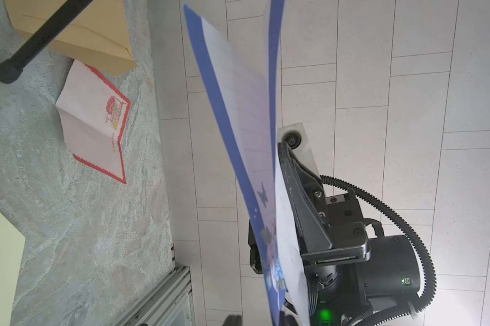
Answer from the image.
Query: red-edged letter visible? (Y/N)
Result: Y
